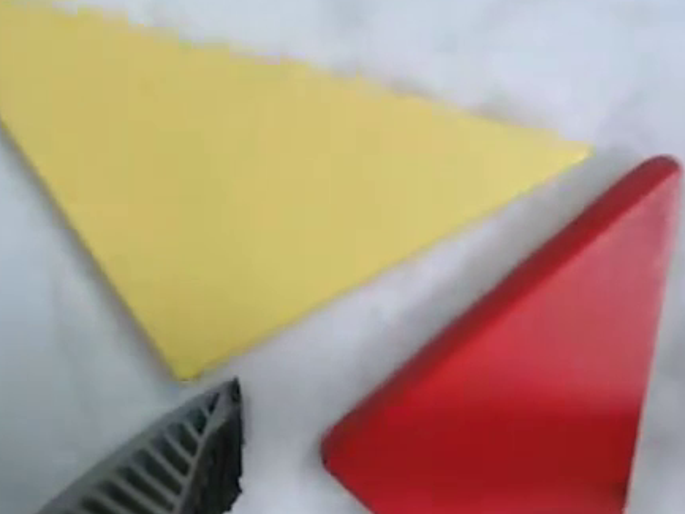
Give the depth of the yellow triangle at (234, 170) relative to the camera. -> 4.0 inches
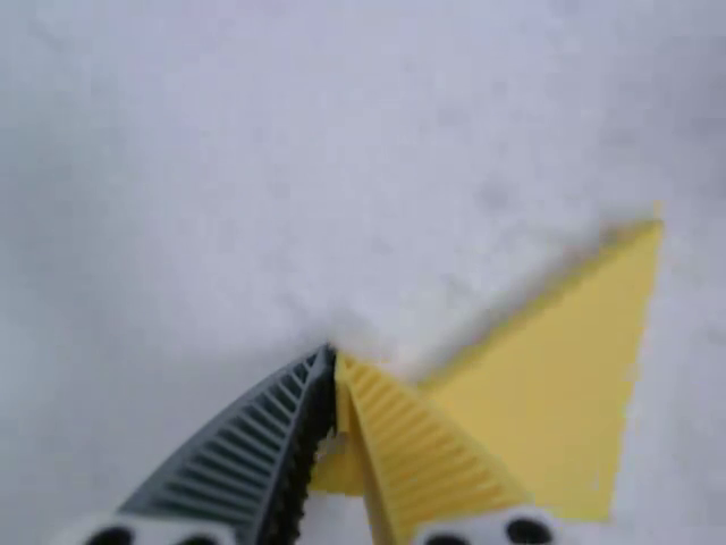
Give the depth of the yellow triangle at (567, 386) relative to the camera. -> 4.4 inches
